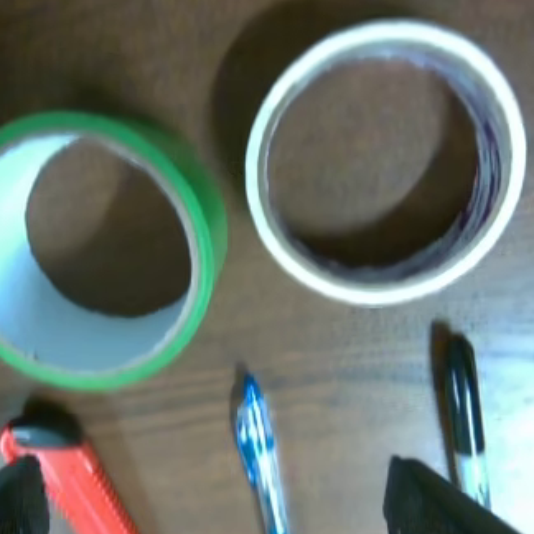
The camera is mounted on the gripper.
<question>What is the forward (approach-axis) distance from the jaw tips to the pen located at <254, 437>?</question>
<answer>About 11.0 centimeters, forward only.</answer>
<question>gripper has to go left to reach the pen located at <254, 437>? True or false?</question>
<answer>False</answer>
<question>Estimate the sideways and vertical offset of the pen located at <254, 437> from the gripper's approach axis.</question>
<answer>It's 1.4 centimeters to the right and 8.3 centimeters down.</answer>
